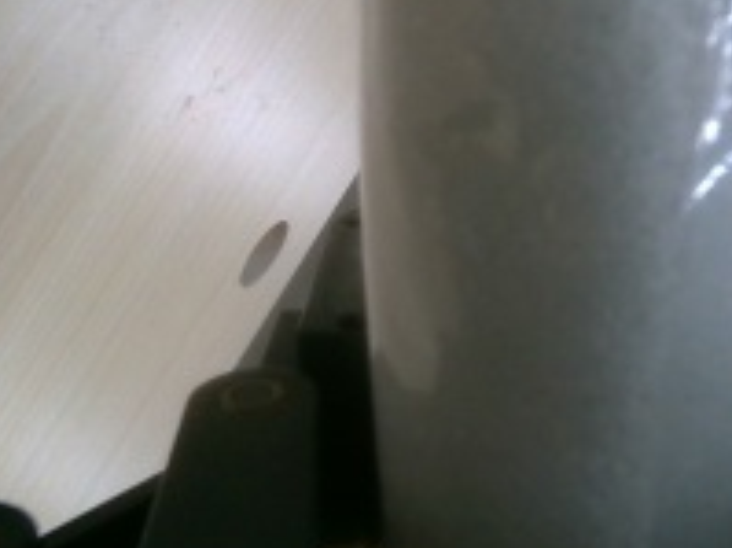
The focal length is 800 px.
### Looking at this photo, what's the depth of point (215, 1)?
roughly 29.6 cm

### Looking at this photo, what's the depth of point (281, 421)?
roughly 7.5 cm

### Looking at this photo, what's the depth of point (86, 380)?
roughly 39.7 cm

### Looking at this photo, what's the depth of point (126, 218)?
roughly 33.5 cm

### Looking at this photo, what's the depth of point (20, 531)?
roughly 6.7 cm

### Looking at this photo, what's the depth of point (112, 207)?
roughly 32.0 cm

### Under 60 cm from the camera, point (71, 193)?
yes

